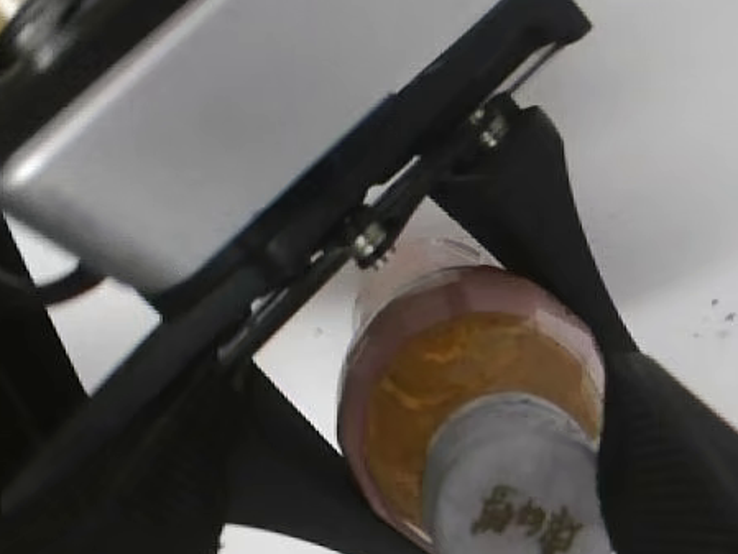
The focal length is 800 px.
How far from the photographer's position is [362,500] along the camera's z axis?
0.530ft

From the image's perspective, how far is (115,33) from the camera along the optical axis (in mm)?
94

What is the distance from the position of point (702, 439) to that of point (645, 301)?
25.4cm

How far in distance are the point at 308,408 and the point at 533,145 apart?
206mm

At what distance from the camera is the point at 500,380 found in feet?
0.465

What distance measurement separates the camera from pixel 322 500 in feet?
0.523

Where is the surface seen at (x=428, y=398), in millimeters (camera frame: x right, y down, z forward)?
(11, 22, 145)

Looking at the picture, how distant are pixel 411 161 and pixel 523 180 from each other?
0.023m

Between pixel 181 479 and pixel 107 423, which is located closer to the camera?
pixel 181 479

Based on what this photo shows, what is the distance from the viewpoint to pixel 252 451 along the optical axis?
0.503 feet

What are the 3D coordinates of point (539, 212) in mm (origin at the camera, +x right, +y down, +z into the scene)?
(35, -13, 163)

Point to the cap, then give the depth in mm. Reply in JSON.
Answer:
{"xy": [521, 520], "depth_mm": 120}

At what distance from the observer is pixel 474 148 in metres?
0.160

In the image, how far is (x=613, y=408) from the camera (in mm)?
111

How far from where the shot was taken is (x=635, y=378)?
0.351 feet

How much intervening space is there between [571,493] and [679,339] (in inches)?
9.32

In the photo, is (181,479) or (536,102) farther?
(536,102)

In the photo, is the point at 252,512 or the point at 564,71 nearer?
the point at 252,512
